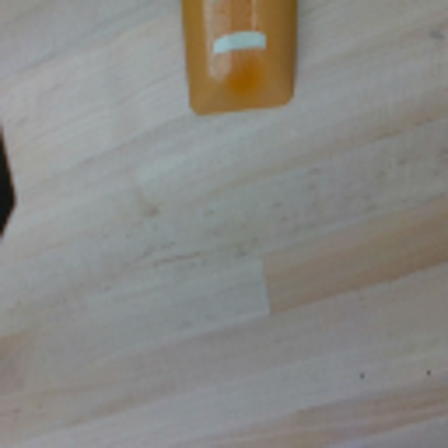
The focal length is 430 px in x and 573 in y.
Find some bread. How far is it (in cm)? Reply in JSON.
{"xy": [243, 54], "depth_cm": 17.5}
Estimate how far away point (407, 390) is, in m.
0.304
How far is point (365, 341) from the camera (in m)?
0.283
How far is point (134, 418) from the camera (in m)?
0.312
